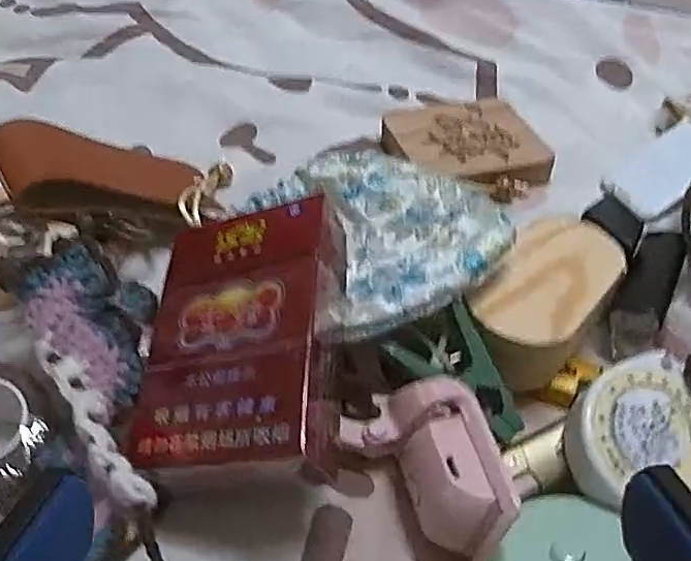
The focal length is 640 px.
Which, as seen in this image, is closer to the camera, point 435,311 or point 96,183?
point 435,311

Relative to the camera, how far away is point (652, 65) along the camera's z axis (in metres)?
0.361

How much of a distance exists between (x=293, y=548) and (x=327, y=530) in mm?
11

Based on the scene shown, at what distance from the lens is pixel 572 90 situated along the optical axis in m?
0.353

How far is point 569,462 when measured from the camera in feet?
0.602

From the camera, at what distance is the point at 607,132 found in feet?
1.088

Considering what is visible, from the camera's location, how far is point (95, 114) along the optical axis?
0.321 metres

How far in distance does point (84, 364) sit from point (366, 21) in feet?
1.000

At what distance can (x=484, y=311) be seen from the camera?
20.3 centimetres

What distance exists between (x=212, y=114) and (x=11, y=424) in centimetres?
21.0

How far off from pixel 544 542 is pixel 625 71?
310 mm

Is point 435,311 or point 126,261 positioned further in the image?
point 126,261

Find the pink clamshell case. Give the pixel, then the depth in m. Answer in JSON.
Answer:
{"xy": [447, 462], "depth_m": 0.168}

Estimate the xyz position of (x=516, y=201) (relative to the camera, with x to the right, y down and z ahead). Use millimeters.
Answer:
(81, -37, 291)

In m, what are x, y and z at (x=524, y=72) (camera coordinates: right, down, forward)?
(0.108, -0.127, 0.362)

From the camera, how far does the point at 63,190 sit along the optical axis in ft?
0.691

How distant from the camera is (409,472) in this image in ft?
0.582
